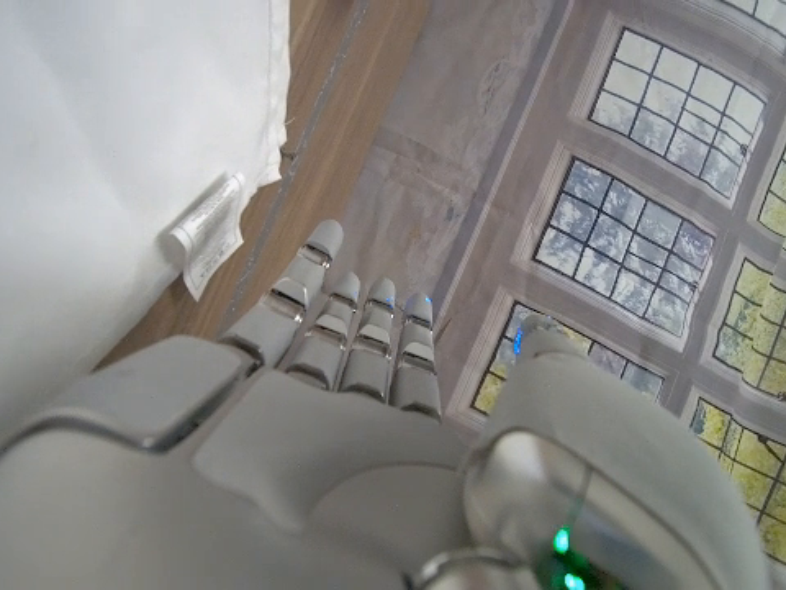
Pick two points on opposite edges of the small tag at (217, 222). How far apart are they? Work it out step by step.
True span: about 5.3 cm
Edge pixels: (183, 267), (245, 186)
Apparent span = sqrt((245 - 183)^2 + (267 - 186)^2) = 102 px
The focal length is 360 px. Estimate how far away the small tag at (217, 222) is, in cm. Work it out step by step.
Distance from the camera = focal length * true span / apparent span = 360 * 5.3 / 102 = 18.7 cm
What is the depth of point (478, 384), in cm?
53.3
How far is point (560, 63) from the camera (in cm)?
57.5
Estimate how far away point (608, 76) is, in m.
0.573
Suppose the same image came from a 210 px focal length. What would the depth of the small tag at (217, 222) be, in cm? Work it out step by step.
Distance from the camera = focal length * true span / apparent span = 210 * 5.3 / 102 = 10.9 cm
